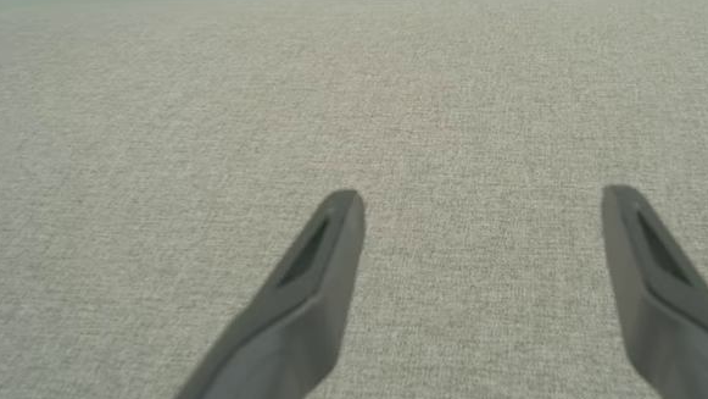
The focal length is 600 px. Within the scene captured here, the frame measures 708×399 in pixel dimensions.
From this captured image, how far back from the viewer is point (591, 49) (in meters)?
0.311

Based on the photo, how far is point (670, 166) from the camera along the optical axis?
22.9cm

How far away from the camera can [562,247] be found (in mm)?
210

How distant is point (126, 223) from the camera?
0.263 m

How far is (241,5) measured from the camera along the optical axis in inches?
17.69

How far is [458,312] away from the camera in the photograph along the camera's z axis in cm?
20.0

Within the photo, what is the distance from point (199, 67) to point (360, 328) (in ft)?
0.701

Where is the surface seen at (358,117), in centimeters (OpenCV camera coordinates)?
(0.3, -3.9, 28.9)

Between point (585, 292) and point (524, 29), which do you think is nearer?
point (585, 292)

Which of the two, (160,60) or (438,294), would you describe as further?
(160,60)

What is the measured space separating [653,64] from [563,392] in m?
0.196

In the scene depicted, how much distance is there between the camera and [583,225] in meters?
0.215

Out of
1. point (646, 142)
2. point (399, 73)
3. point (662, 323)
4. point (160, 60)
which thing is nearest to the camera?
point (662, 323)

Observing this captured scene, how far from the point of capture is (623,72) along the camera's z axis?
287 millimetres

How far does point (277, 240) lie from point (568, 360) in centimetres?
11.5

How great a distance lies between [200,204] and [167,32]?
0.656ft

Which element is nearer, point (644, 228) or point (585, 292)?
point (644, 228)

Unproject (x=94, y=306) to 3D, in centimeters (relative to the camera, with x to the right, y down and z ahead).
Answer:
(-9.0, 3.7, 23.3)

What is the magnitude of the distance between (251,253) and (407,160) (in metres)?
0.075

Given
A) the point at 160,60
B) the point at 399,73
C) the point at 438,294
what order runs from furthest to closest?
the point at 160,60 → the point at 399,73 → the point at 438,294

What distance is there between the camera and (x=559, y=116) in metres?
0.266

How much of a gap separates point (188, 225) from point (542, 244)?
0.139m

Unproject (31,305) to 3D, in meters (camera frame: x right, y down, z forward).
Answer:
(-0.114, 0.038, 0.240)
